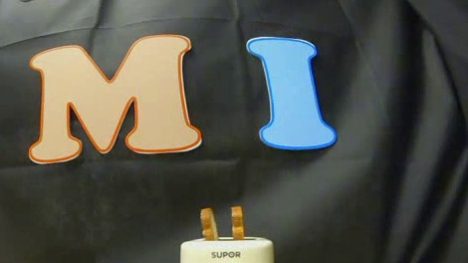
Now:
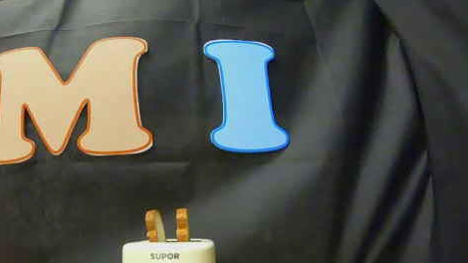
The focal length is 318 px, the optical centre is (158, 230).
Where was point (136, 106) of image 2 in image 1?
[184, 103]
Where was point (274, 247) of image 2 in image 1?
[324, 245]
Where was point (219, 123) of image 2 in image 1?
[267, 120]
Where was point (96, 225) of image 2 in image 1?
[144, 224]
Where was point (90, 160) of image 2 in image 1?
[138, 159]
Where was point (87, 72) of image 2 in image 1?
[131, 70]
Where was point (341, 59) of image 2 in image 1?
[380, 55]
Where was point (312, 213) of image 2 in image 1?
[360, 211]
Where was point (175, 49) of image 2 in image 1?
[219, 46]
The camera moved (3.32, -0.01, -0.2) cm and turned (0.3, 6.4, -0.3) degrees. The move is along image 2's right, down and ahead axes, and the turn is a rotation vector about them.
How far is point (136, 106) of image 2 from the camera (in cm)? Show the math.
In image 1: (184, 103)
Lens distortion: too large to triangulate
Estimated depth ~ 65.3 cm
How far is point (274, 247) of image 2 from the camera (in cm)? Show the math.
In image 1: (324, 245)
Lens distortion: too large to triangulate
Estimated depth ~ 64.1 cm
